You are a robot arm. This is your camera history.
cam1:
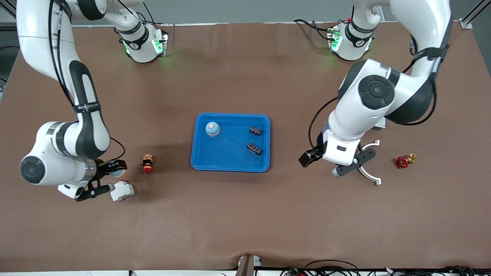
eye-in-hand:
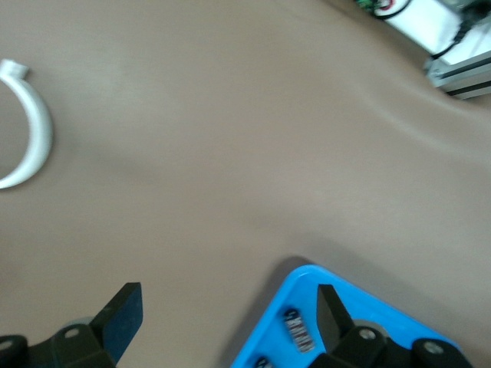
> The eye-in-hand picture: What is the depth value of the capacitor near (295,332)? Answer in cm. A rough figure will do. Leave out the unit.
44
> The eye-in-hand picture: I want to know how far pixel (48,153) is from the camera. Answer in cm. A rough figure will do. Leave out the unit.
41
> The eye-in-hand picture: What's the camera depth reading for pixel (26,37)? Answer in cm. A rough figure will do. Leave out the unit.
39
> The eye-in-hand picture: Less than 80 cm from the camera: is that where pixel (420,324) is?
Yes.
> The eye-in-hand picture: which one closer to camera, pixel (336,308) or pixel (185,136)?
pixel (336,308)
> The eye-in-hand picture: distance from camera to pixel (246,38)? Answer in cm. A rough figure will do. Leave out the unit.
42
